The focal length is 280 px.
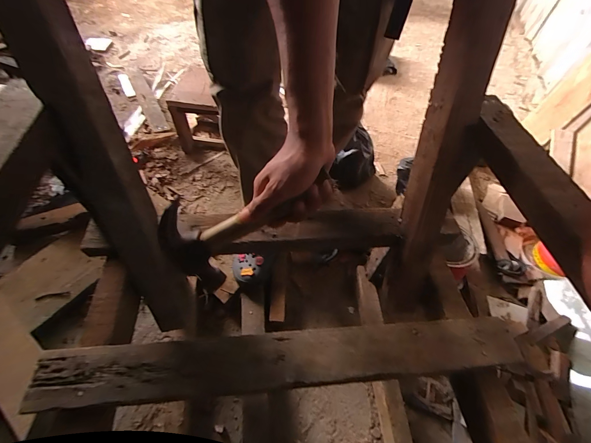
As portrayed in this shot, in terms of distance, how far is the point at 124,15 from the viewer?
6.091ft

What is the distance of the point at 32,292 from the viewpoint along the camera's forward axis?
2.240 ft

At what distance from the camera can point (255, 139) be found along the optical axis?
498mm

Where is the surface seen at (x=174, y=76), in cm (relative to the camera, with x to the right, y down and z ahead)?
(-60.0, -71.5, 138.5)

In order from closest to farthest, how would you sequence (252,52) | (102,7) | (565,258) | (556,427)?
(565,258)
(252,52)
(556,427)
(102,7)

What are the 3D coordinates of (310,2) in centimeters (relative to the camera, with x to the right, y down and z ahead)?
(1.4, -20.6, 26.4)

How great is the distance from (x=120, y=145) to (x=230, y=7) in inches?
9.41

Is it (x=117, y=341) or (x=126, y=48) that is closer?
(x=117, y=341)

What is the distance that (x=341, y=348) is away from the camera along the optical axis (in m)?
0.345

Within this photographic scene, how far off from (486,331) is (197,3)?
0.585 meters

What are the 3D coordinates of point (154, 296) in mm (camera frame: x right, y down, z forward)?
(-209, 112, 416)

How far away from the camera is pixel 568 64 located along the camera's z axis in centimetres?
139.3

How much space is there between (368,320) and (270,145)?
47.4cm

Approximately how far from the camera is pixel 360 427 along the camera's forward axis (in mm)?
598

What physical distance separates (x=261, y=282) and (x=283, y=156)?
1.552 ft

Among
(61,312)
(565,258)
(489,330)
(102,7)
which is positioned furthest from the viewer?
(102,7)

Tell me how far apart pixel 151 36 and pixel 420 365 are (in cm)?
215.9

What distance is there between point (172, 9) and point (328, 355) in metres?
2.505

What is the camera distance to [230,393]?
296mm

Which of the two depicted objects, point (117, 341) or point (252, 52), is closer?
point (117, 341)

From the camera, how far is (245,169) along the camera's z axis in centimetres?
54.6

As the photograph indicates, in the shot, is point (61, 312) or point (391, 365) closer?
point (391, 365)

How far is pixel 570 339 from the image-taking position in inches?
26.89
